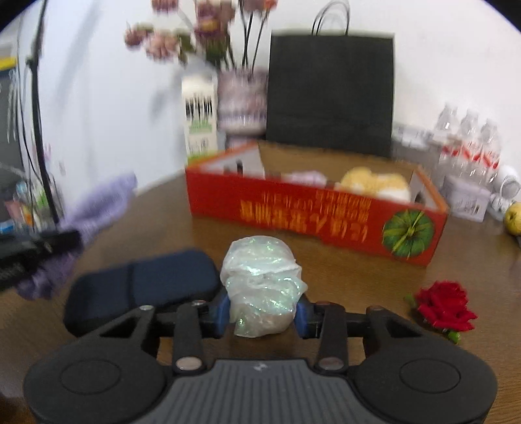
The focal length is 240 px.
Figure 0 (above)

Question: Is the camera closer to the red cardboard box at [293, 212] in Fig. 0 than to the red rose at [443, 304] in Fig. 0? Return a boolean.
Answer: false

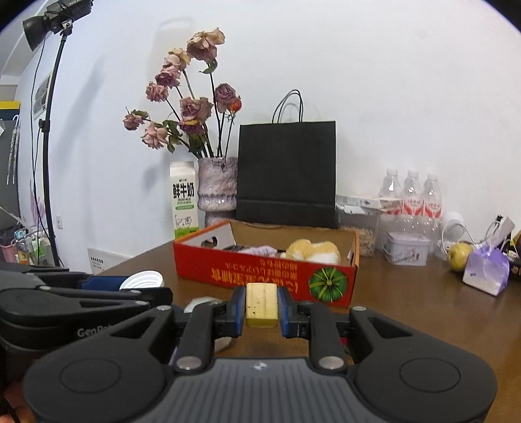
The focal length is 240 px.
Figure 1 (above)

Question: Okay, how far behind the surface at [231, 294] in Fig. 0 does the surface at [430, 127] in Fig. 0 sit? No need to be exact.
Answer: 302 millimetres

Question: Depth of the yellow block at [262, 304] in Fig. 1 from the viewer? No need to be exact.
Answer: 114 millimetres

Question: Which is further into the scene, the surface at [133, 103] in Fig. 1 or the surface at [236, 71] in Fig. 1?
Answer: the surface at [133, 103] in Fig. 1

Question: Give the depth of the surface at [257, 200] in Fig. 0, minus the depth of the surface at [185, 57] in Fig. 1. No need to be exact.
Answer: -201 millimetres

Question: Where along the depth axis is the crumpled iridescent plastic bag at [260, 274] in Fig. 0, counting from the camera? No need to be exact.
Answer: 123 millimetres

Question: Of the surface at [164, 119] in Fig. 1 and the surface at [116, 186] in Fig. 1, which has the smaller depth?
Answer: the surface at [164, 119] in Fig. 1

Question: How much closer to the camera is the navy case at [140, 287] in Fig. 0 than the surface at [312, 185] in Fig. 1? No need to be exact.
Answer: 388 millimetres

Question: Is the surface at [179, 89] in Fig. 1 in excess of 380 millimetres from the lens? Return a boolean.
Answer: true

